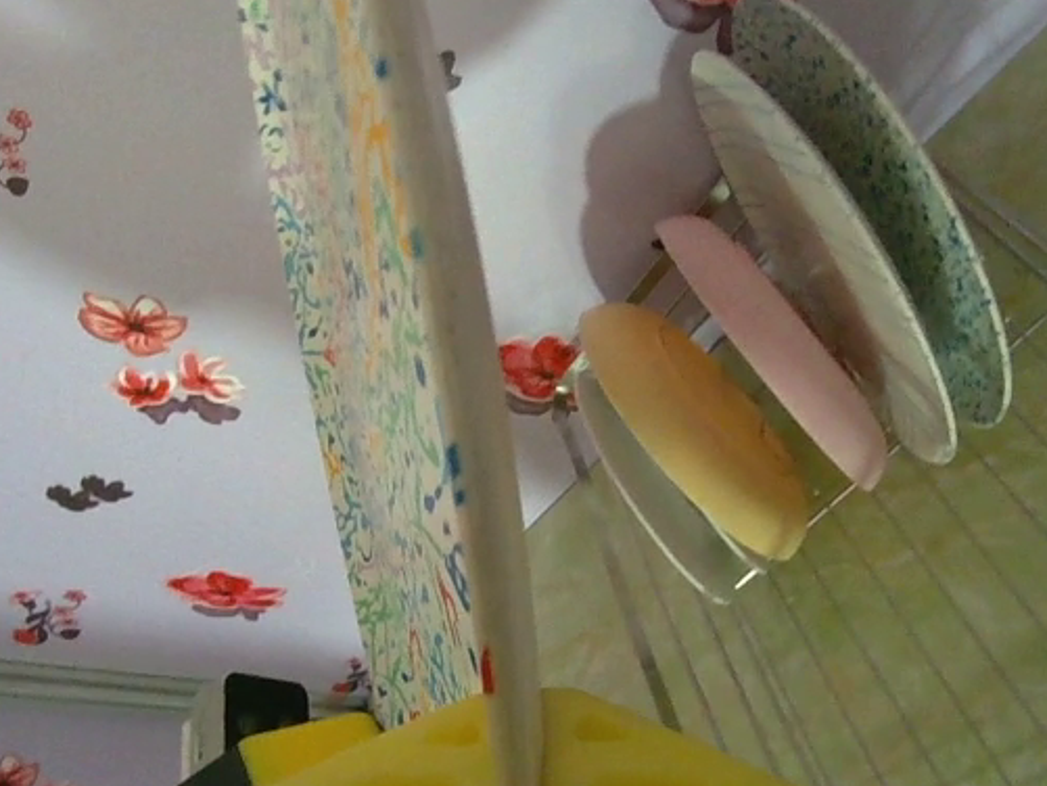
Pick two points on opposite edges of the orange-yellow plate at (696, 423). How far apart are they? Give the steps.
Real span ~ 18.0 cm
Edges: (589, 310), (801, 536)
Span in the image = sqrt((801 - 589)**2 + (536 - 310)**2) = 310 px
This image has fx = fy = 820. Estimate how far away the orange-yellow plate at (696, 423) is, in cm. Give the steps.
Depth = focal length * real span / span in the image = 820 * 18.0 / 310 = 47.6 cm
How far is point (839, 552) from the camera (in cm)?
53.1
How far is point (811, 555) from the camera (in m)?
0.547
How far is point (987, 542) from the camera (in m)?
0.454
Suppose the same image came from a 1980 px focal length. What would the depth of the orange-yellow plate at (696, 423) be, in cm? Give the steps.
Depth = focal length * real span / span in the image = 1980 * 18.0 / 310 = 115.0 cm
